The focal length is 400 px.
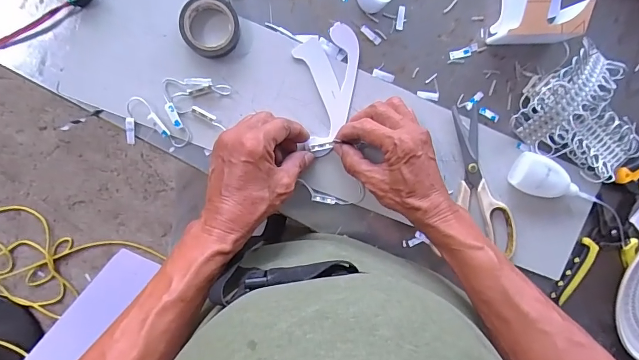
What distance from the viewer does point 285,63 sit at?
42.0 centimetres

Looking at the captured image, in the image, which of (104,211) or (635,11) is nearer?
(635,11)

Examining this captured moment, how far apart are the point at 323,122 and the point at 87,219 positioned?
0.987 meters

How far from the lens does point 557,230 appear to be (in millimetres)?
496

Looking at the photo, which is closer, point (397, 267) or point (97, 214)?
point (397, 267)

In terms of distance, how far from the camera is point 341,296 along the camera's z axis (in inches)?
10.55

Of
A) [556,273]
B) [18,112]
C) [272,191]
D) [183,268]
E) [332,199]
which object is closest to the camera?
[183,268]

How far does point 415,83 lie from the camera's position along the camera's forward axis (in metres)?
0.446

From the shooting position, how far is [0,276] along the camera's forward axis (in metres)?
1.113

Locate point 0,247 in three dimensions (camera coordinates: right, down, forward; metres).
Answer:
(-0.891, 0.188, 1.107)

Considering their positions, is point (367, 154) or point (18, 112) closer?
point (367, 154)

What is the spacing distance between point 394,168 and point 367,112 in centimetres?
6.8

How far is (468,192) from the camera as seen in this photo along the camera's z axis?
1.488 feet

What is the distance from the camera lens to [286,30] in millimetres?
418

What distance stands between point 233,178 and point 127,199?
932 millimetres

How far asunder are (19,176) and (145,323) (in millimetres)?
1062

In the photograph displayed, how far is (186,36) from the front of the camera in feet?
1.279

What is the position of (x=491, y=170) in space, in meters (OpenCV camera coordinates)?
(0.203, -0.011, 0.466)

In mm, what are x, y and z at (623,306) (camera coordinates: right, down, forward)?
(382, 159, 497)

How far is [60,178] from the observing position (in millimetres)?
1121

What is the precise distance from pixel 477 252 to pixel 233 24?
12.54 inches

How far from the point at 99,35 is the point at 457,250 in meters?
0.405

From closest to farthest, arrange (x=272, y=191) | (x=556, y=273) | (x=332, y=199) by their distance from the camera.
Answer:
1. (x=272, y=191)
2. (x=332, y=199)
3. (x=556, y=273)
